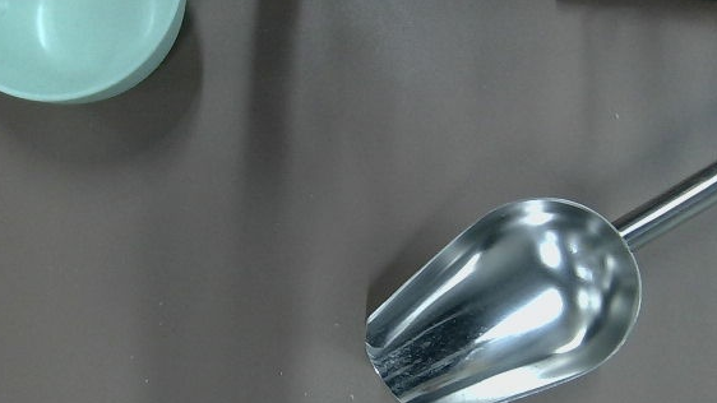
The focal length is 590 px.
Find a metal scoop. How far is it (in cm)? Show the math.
Pixel: (527, 301)
Opposite edges: (537, 200), (593, 368)
Size in pixels = √((593 − 537)² + (368 − 200)²) = 177 px
True size ≈ 9.2 cm
Depth = focal length × true size ÷ size in pixels = 590 × 9.2 ÷ 177 = 30.7 cm
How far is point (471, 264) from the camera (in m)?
0.321
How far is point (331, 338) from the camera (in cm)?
34.6
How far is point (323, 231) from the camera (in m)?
0.347
